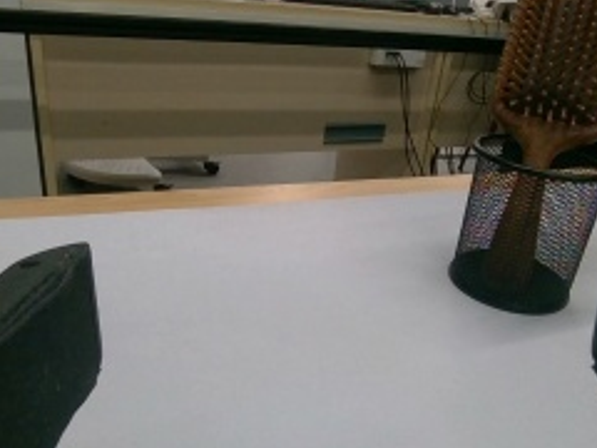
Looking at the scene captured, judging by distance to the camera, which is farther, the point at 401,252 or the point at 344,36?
the point at 344,36

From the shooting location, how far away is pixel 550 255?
1.128 ft

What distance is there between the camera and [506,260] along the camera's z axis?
353 millimetres

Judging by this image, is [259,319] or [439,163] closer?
[259,319]

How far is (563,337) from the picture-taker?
338 millimetres

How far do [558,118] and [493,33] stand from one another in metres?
1.396

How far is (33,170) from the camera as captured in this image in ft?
4.436

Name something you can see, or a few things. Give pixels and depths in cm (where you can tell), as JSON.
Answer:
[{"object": "black mesh cup", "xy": [533, 225]}, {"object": "wooden paddle hairbrush", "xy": [565, 51], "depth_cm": 36.7}]

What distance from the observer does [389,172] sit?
1.820m

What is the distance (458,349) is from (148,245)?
0.748ft

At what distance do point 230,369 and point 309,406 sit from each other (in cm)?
4.8

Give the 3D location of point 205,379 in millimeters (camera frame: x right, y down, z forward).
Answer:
(-47, 79, 271)

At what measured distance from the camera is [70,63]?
1307 millimetres

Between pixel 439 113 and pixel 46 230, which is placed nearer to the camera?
pixel 46 230

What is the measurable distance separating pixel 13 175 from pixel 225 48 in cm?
63.0

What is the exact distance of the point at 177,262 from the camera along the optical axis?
14.90 inches

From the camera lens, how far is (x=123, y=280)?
351 mm

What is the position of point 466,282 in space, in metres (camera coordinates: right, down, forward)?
(0.116, 0.041, 0.376)
